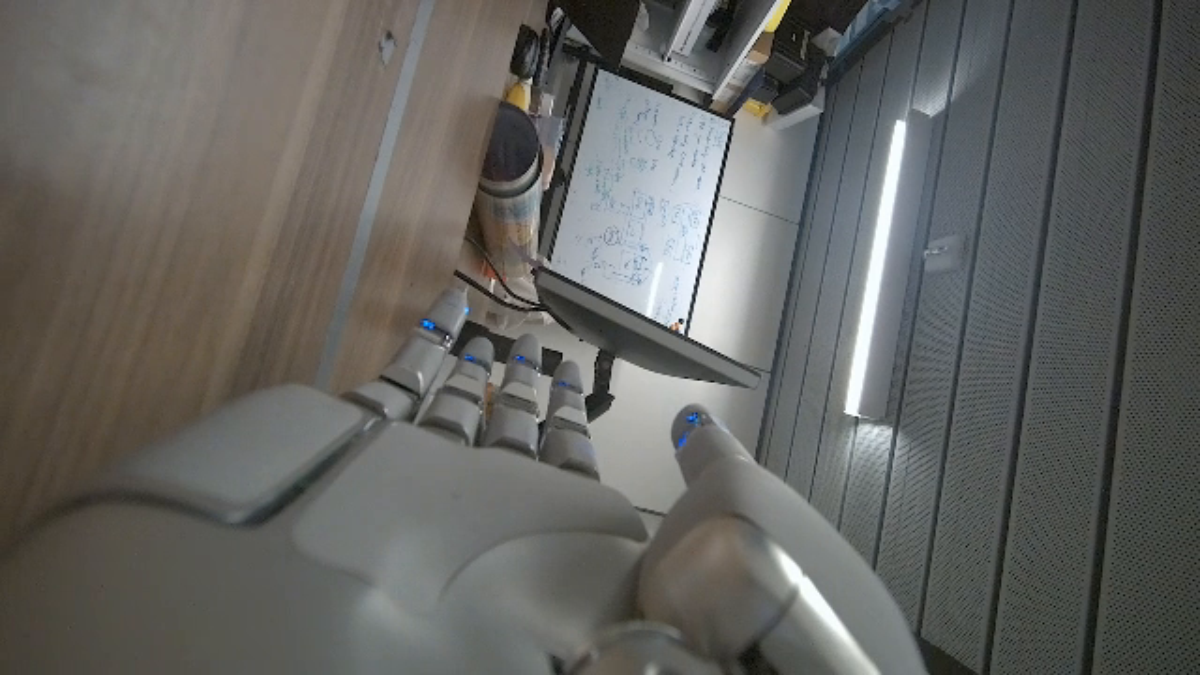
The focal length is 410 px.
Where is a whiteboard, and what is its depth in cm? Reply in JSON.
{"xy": [634, 222], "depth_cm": 205.3}
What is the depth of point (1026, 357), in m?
1.24
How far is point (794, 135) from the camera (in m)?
2.47
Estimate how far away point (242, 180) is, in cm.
14.8
